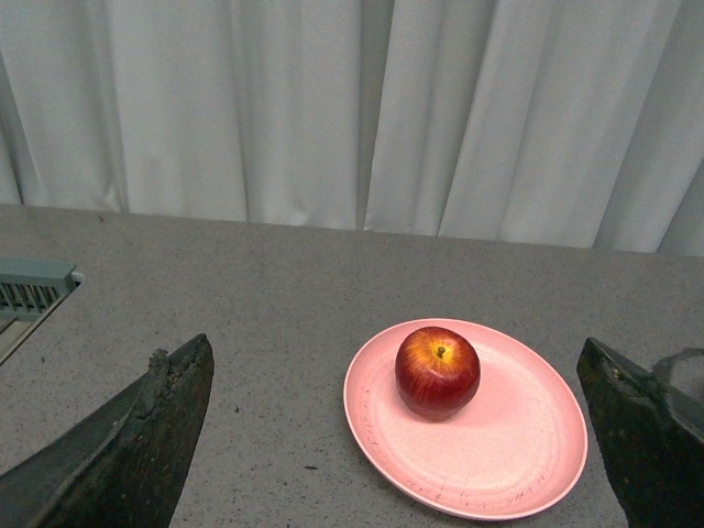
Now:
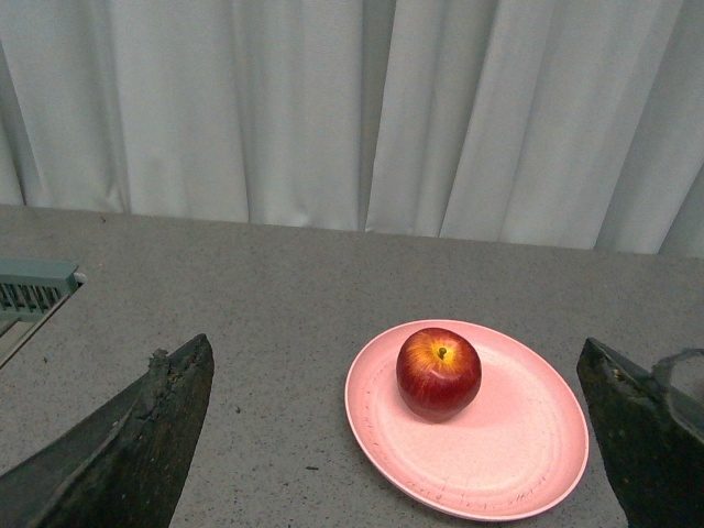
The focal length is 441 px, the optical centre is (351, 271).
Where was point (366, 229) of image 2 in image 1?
[365, 228]
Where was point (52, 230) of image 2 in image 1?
[49, 229]
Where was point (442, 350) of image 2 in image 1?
[441, 349]
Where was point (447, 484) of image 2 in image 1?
[446, 483]
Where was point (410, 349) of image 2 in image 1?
[409, 348]
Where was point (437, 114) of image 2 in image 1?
[435, 113]
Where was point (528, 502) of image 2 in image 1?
[527, 501]
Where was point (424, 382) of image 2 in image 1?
[422, 381]
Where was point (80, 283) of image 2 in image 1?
[78, 282]
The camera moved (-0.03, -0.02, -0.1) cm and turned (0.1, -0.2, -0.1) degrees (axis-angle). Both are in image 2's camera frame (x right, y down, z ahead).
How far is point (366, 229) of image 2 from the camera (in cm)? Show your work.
Match in image 1: (365, 228)
Lens distortion: small
Without the rotation = (365, 228) rotated by (-0.1, 0.2, 0.1) degrees = (367, 229)
Parallax in x = 367 - 366 = 1 px, too small to triangulate
Estimated depth: about 74.0 cm
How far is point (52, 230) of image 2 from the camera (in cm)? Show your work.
Match in image 1: (49, 229)
Lens distortion: small
Without the rotation = (49, 229) rotated by (-0.1, 0.2, 0.1) degrees = (51, 229)
Parallax in x = 51 - 52 = -1 px, too small to triangulate
Estimated depth: about 69.3 cm
